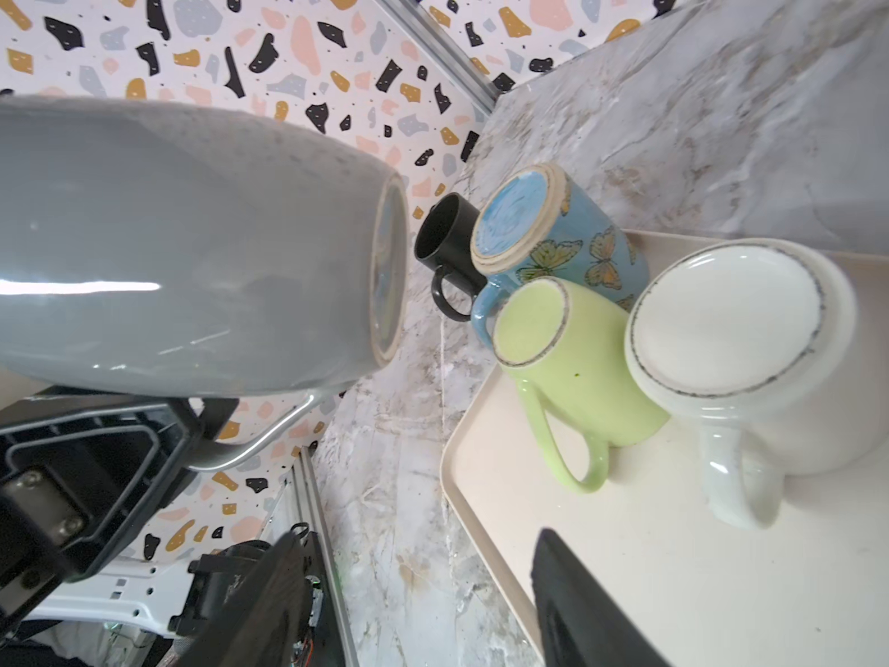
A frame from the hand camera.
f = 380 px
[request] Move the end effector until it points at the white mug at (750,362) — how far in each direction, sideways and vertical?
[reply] 12.9 centimetres right, then 1.3 centimetres up
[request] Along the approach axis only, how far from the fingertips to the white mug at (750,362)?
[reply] 6.6 centimetres
